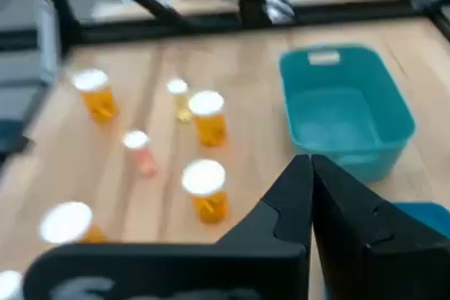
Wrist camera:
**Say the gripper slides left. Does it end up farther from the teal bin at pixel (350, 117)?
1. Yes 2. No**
1.

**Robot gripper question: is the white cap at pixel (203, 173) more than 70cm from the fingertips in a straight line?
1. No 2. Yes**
1.

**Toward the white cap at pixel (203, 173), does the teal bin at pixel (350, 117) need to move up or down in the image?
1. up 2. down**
2.

